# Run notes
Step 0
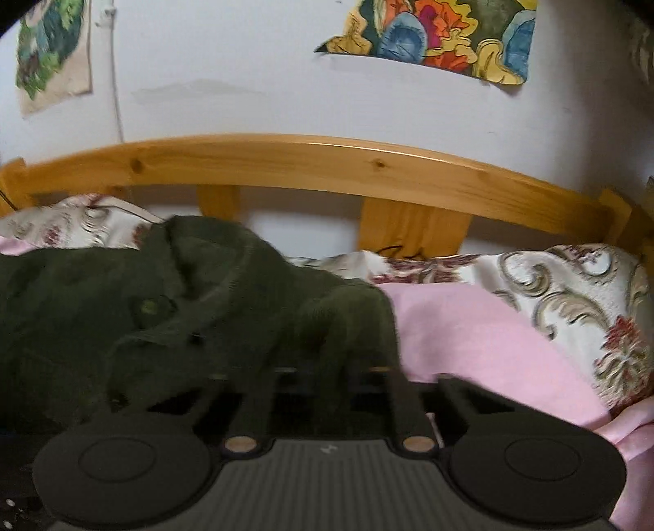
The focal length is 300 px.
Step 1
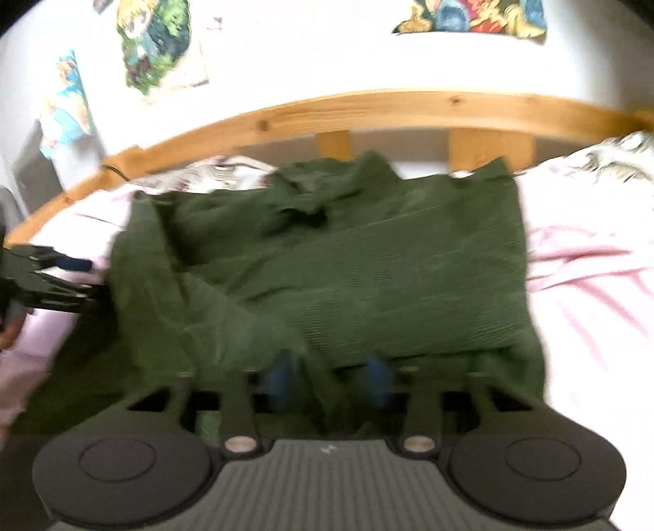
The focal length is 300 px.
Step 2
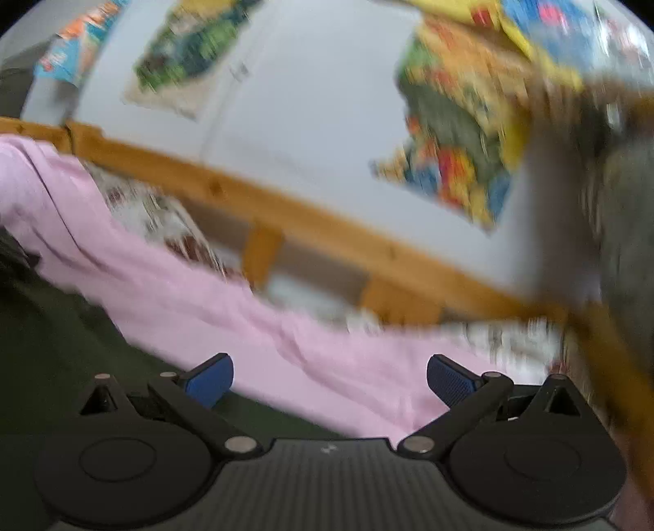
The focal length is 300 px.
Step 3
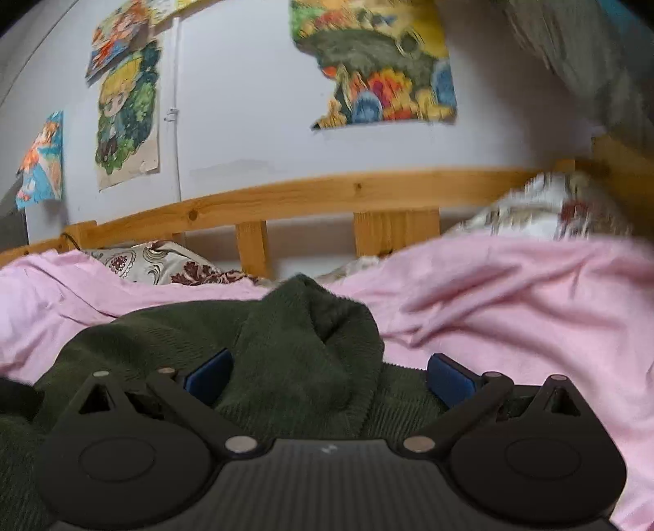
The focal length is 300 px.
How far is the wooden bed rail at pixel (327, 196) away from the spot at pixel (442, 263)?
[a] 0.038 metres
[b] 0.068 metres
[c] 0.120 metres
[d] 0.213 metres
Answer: [d] 0.213 metres
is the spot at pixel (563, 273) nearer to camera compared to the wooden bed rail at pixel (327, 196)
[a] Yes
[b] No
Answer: [a] Yes
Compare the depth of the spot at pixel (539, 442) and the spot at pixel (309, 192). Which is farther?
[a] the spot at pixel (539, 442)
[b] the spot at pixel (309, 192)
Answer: [b] the spot at pixel (309, 192)
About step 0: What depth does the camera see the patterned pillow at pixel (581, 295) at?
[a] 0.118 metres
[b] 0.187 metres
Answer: [b] 0.187 metres
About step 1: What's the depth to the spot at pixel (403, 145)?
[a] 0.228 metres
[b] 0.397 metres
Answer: [b] 0.397 metres
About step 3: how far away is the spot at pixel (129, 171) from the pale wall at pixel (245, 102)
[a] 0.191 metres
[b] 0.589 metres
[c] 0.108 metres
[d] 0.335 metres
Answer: [d] 0.335 metres
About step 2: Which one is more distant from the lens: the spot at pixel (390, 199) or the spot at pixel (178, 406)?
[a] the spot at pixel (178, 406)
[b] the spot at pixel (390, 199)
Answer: [b] the spot at pixel (390, 199)
